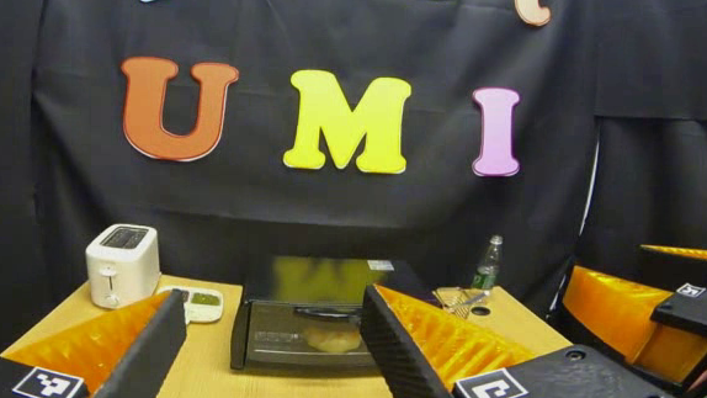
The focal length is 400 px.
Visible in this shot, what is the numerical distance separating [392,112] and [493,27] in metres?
0.433

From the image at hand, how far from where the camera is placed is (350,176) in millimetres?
1037

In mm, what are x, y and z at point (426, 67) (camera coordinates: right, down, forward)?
(215, -404, 1028)

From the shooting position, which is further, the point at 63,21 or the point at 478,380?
the point at 63,21

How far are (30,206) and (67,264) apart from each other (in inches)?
8.67

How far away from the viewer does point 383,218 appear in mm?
1070

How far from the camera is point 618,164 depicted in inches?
40.12

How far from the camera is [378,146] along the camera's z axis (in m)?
1.044

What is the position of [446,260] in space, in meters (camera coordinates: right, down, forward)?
(0.275, 0.211, 1.128)

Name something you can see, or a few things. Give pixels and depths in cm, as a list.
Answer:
- round pale food [336, 339]: 58.8 cm
- green bottle [485, 264]: 91.2 cm
- white toaster [122, 264]: 64.9 cm

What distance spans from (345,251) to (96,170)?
2.287 ft

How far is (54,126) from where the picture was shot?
29.92 inches

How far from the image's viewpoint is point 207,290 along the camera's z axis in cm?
86.5

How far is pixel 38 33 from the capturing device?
67.4 centimetres

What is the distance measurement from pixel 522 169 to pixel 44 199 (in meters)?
1.356

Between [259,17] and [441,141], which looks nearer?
[259,17]

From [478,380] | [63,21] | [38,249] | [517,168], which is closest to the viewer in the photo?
[478,380]

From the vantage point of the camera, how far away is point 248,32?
898 mm
